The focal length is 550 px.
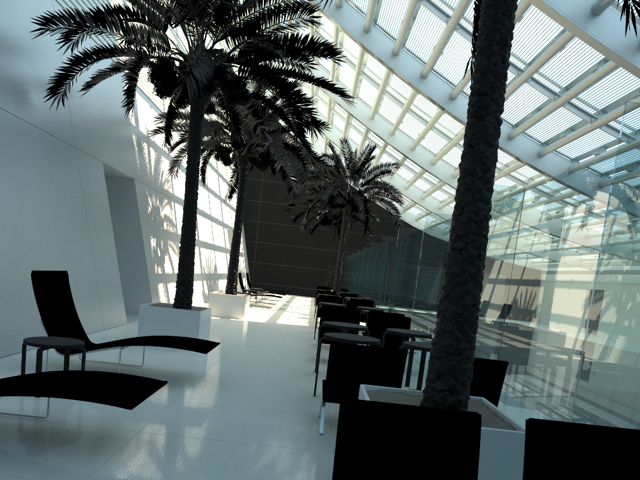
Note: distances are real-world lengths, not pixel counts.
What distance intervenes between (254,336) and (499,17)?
8.77m

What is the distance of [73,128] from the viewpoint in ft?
33.8

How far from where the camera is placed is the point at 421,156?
2179 centimetres

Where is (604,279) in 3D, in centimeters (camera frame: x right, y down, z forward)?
(170, 24, 329)

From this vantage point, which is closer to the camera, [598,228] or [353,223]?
[598,228]

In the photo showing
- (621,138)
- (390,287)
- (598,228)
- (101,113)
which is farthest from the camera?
(390,287)

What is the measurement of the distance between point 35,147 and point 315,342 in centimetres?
623

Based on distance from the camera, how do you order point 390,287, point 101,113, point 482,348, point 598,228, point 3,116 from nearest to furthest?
1. point 598,228
2. point 482,348
3. point 3,116
4. point 101,113
5. point 390,287

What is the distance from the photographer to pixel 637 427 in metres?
3.24

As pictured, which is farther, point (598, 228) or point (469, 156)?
point (598, 228)

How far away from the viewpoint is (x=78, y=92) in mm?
10858

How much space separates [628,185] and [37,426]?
4.56 meters

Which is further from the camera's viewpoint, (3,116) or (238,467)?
(3,116)

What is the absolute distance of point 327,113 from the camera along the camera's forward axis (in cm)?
2546

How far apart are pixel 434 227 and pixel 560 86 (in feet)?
19.4

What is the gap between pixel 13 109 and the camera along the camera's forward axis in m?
8.25

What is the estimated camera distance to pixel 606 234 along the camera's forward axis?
3309 mm

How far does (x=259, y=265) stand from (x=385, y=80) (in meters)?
18.5

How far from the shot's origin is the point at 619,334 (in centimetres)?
327

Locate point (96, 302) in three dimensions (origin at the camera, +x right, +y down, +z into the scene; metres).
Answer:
(-4.06, 1.12, 9.91)

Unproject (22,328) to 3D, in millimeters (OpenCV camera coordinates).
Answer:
(-4006, 1182, 7313)

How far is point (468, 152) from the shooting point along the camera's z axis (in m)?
3.88

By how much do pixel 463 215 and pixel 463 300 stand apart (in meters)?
0.58
